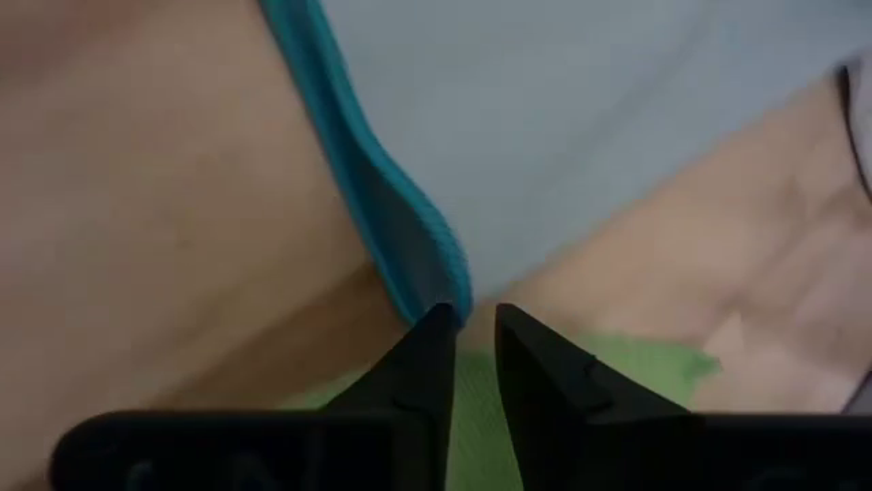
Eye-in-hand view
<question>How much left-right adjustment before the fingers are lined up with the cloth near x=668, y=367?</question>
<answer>right: 9.9 centimeters</answer>
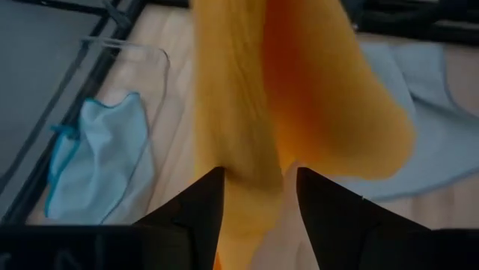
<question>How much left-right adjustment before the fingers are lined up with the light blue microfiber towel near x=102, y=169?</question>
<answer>left: 20.2 centimeters</answer>
